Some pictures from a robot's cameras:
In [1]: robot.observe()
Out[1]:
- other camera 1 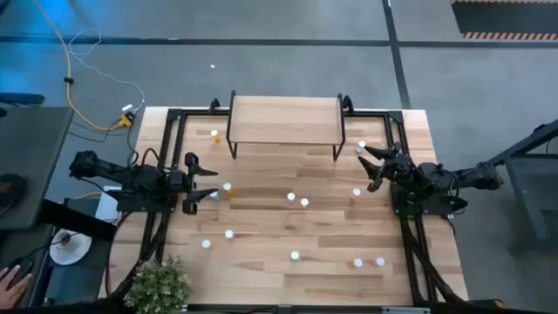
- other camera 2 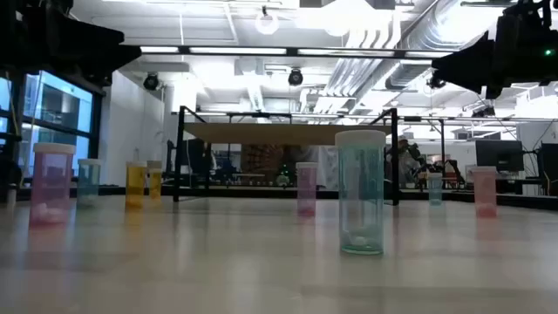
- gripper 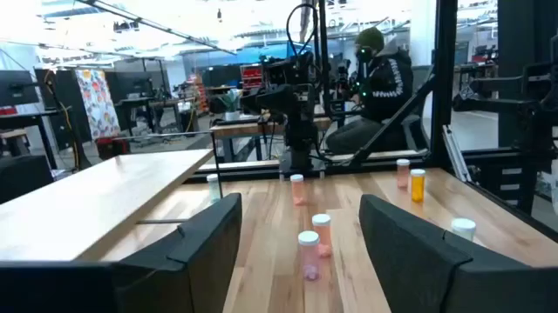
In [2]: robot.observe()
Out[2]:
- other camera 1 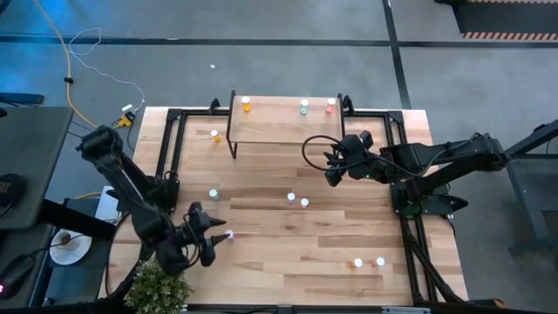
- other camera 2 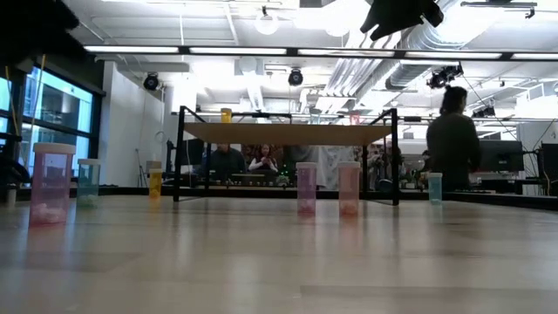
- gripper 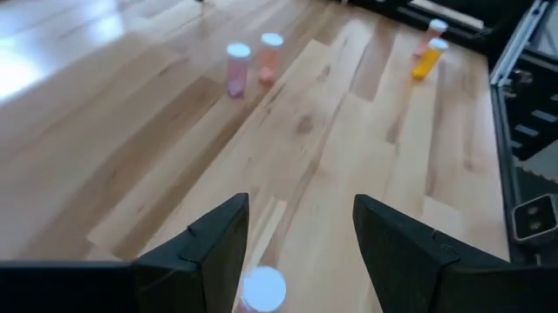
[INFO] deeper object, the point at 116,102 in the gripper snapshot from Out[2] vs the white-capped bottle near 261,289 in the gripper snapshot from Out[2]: the point at 116,102 in the gripper snapshot from Out[2]
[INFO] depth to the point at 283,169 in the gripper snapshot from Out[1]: 78.0 centimetres
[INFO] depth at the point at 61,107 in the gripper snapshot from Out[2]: 29.4 centimetres
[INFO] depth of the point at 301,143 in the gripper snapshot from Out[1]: 75.6 centimetres
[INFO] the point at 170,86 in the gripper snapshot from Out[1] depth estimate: 452.1 centimetres
